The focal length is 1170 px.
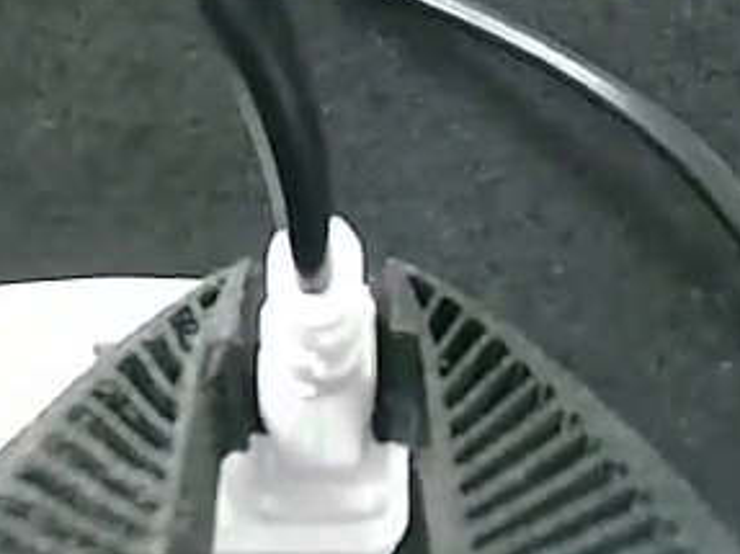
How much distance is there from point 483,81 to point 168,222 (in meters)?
0.05

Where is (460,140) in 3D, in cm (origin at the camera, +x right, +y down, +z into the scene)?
(1.2, -1.9, 15.8)

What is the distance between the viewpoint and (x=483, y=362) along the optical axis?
11.6 cm

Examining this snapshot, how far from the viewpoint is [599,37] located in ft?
0.54

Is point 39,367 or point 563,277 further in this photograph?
point 563,277

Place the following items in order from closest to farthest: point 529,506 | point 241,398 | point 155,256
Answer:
point 529,506 < point 241,398 < point 155,256

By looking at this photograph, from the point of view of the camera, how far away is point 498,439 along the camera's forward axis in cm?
10.6

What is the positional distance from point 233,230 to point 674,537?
0.08 m

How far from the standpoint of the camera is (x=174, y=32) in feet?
0.52

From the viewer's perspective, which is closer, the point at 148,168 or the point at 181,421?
the point at 181,421

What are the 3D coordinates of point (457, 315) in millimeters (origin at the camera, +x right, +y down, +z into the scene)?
(9, 4, 125)

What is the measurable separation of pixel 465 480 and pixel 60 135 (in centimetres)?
8.1

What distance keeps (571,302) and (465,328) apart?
0.120ft

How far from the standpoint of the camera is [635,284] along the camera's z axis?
154 millimetres

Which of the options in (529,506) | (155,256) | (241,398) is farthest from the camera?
(155,256)

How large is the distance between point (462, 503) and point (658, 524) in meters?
0.02

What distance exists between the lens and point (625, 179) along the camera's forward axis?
158mm

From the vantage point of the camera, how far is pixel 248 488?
0.416 feet

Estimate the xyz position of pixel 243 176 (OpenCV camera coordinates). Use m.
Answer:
(-0.017, -0.013, 0.155)

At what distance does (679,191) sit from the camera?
0.521 feet

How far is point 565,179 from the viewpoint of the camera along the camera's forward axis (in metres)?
0.16

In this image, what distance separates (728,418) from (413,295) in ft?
0.16

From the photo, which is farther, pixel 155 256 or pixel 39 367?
pixel 155 256
